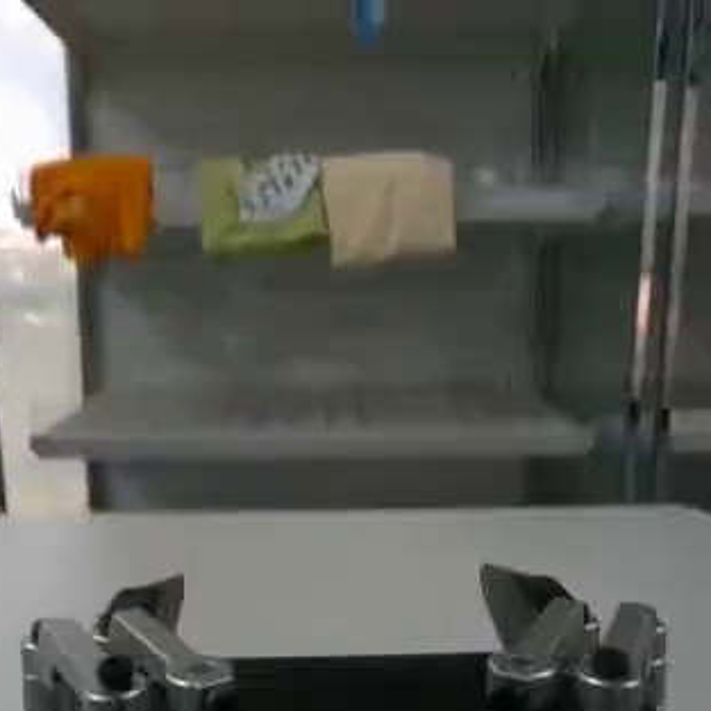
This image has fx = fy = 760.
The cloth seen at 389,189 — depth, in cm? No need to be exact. approx. 112 cm
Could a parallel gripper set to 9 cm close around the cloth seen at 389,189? no
